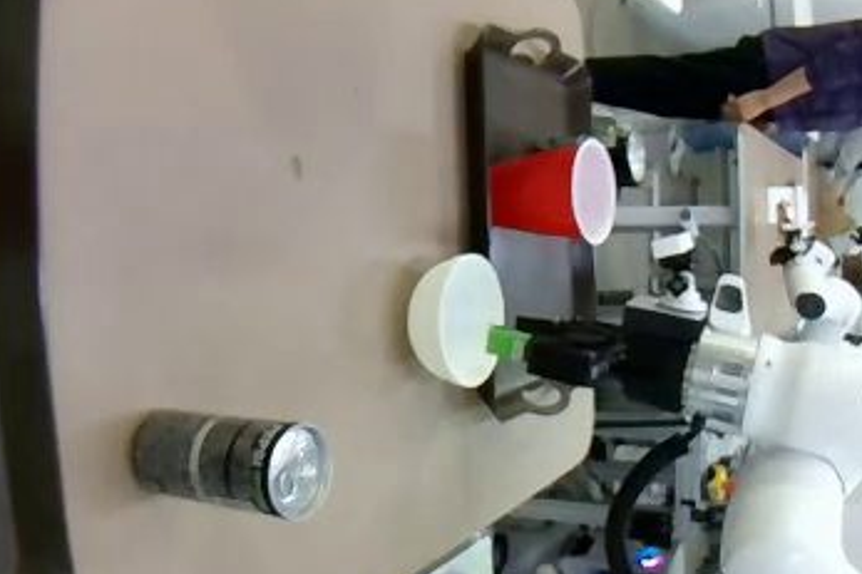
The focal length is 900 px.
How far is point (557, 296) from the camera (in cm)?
113.7
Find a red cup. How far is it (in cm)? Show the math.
Location: (557, 192)
Opposite edges: (490, 192), (614, 192)
Apparent size = 614 - 490 = 124 px
Physical size ~ 14.1 cm
Depth = focal length * physical size / apparent size = 900 * 14.1 / 124 = 102.3 cm
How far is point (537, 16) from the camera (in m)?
1.108
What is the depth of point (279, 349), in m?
0.709
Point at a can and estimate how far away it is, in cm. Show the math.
Location: (269, 465)
Opposite edges: (226, 506), (237, 419)
Apparent size = sqrt((237 - 226)**2 + (506 - 419)**2) = 88 px
Physical size ~ 5.1 cm
Depth = focal length * physical size / apparent size = 900 * 5.1 / 88 = 52.2 cm
